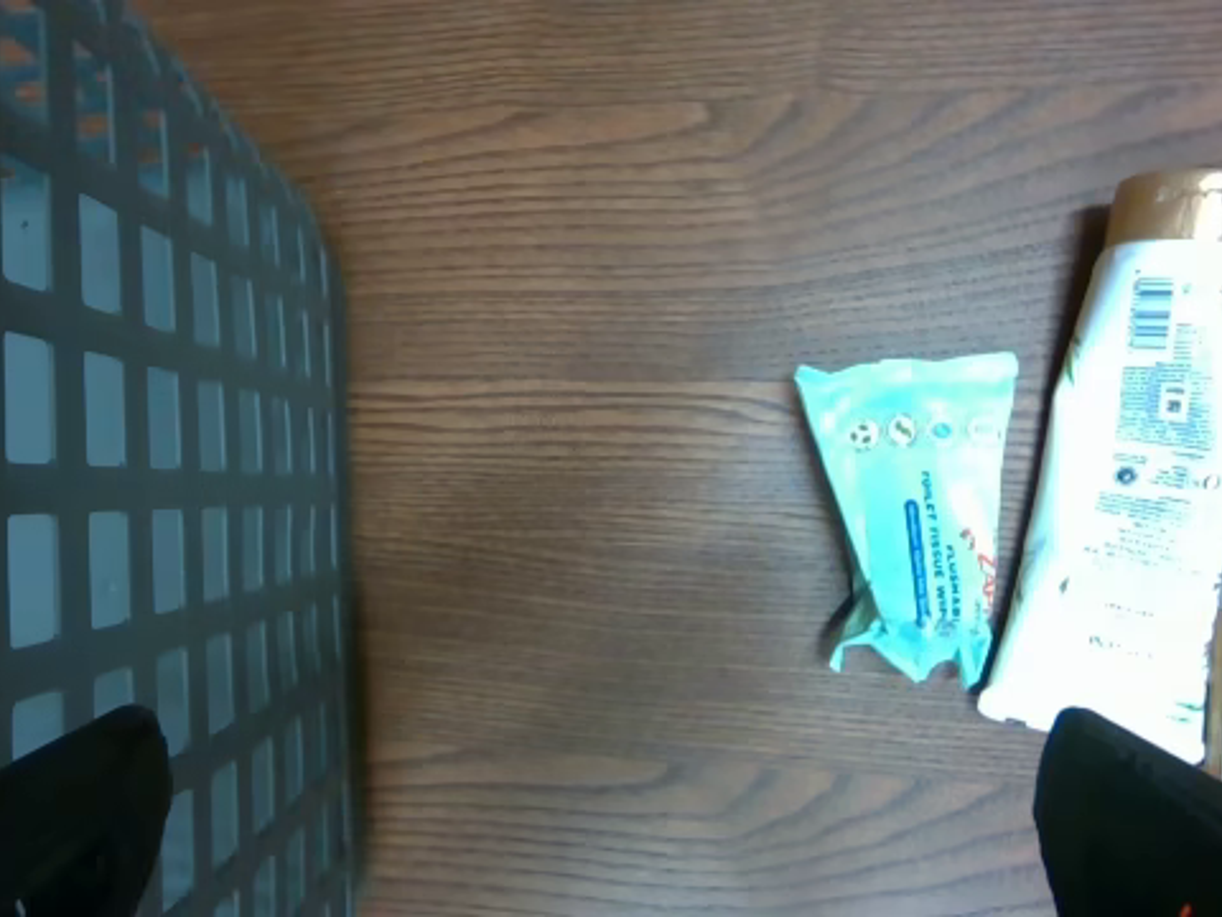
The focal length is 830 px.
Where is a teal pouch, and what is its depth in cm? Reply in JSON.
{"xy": [905, 416], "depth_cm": 31.5}
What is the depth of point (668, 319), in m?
0.359
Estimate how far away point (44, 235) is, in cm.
17.1
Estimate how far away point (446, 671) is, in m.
0.370
